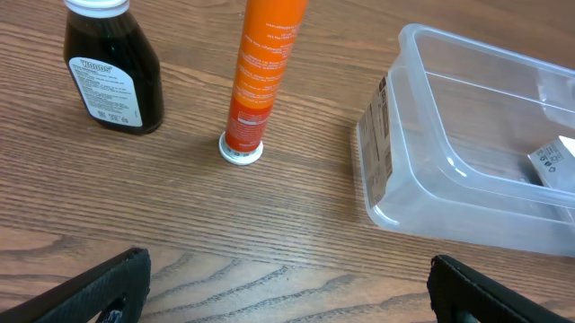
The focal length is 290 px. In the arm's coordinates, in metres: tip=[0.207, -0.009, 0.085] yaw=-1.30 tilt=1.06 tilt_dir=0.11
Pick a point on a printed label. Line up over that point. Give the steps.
Printed label: pixel (379, 135)
Going straight down, the gripper lands at: (241, 304)
Offset right in the image ≈ 0.084 m
Offset up in the image ≈ 0.111 m
Image right, in the arm's axes = (cos(yaw), sin(yaw)) = (cos(-1.30), sin(-1.30)) = (0.267, -0.964)
Image up, in the arm's axes = (-sin(yaw), cos(yaw)) = (0.964, 0.267)
Move = offset right × image right + offset up × image up = 0.084 × (0.267, -0.964) + 0.111 × (0.964, 0.267) = (0.129, -0.051) m
Goal = tip + move = (0.207, -0.009) + (0.129, -0.051) = (0.336, -0.060) m
Distance to move = √(0.129² + (-0.051)²) = 0.139 m
Lined up already (within 0.02 m)? 0.139 ≥ 0.02, so no
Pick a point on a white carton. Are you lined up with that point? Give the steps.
White carton: pixel (552, 160)
Going straight down, the gripper lands at: (241, 304)
Offset right in the image ≈ 0.290 m
Offset up in the image ≈ 0.137 m
Image right, in the arm's axes = (cos(yaw), sin(yaw)) = (cos(-1.30), sin(-1.30)) = (0.267, -0.964)
Image up, in the arm's axes = (-sin(yaw), cos(yaw)) = (0.964, 0.267)
Move = offset right × image right + offset up × image up = 0.290 × (0.267, -0.964) + 0.137 × (0.964, 0.267) = (0.209, -0.243) m
Goal = tip + move = (0.207, -0.009) + (0.209, -0.243) = (0.416, -0.252) m
Distance to move = √(0.209² + (-0.243)²) = 0.321 m
Lined up (within 0.02 m)? 0.321 ≥ 0.02, so no
